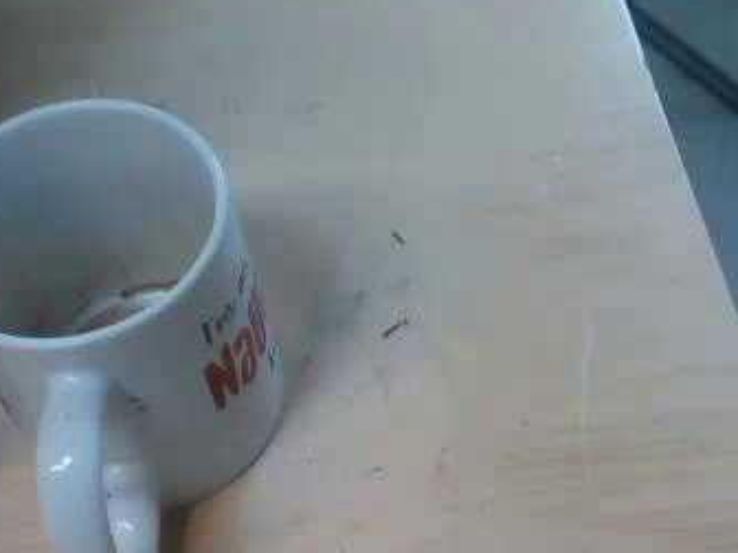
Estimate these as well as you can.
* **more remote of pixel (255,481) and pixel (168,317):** Pixel (255,481)
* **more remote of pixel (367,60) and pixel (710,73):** Pixel (710,73)
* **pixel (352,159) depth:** 0.48 m
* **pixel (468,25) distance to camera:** 0.52 m
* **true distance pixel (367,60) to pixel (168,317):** 0.20 m
